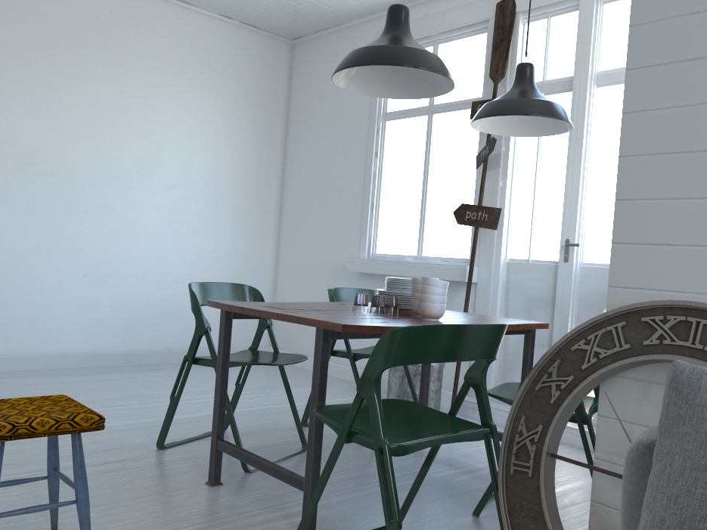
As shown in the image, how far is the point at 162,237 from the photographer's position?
6.81 meters

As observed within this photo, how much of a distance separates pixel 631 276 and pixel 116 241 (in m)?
5.34

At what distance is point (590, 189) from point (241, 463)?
3.18 meters

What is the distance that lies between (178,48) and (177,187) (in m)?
1.41

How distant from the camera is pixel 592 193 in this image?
4.96m

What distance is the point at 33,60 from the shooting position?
19.4 ft

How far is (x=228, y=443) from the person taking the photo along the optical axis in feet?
10.9

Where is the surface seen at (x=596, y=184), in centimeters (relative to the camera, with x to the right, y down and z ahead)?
(179, -59, 494)

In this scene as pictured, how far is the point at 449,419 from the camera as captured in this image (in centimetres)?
273

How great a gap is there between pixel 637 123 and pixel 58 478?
8.34 feet

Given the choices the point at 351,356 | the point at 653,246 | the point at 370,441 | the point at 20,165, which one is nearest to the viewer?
the point at 653,246

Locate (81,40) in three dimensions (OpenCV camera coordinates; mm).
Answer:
(-2495, -2058, 6173)

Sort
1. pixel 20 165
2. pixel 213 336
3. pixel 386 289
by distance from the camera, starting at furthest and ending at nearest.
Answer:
1. pixel 213 336
2. pixel 20 165
3. pixel 386 289

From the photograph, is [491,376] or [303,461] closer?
[303,461]

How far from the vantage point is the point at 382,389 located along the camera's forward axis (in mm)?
6330

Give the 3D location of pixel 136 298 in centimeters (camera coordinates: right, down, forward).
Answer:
(-215, 33, 666)

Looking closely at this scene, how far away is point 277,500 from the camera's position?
324 cm

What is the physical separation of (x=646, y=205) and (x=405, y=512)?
1.68 m

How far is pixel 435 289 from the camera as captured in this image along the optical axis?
3.29m

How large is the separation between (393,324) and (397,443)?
70cm

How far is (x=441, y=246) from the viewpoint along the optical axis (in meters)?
6.00

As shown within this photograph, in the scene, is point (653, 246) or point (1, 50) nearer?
point (653, 246)

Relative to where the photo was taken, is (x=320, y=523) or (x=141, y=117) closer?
(x=320, y=523)
